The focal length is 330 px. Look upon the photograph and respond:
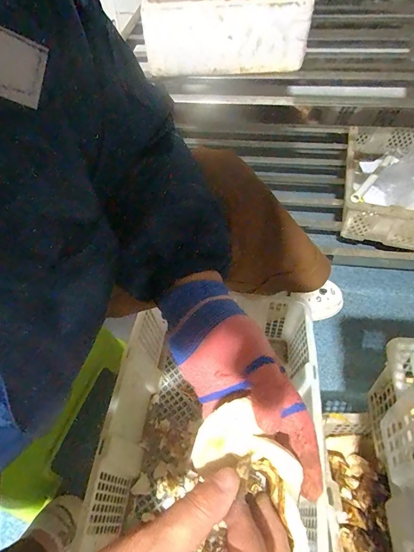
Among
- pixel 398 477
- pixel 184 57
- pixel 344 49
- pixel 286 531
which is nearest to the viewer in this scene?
pixel 286 531

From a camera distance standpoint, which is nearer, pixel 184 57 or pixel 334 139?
pixel 184 57

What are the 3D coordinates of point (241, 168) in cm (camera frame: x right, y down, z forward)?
(4.5, -14.2, 43.8)

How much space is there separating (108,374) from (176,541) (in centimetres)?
58.5

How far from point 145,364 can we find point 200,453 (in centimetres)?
49.6

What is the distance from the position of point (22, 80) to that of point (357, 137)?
111.4 cm

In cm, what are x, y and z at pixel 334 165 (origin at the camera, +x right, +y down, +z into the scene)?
(41.6, -36.2, 109.6)

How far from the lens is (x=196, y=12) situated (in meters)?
0.566

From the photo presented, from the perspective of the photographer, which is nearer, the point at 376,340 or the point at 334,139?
the point at 376,340

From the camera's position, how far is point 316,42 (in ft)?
2.668

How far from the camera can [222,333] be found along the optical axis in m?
0.254

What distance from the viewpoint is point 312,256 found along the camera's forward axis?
535 mm

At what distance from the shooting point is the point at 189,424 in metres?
0.694

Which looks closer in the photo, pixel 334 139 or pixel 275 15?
pixel 275 15

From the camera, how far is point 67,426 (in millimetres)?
647

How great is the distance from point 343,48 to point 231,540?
955mm

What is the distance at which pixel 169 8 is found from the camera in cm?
57.3

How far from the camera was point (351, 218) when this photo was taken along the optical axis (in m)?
0.822

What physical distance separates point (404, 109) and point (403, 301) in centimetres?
49.1

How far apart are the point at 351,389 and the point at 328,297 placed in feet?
0.689

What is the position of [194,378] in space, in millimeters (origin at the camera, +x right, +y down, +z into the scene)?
(-11, 87, 284)

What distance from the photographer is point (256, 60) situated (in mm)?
610

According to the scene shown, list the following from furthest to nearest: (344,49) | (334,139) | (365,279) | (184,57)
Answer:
(334,139), (365,279), (344,49), (184,57)
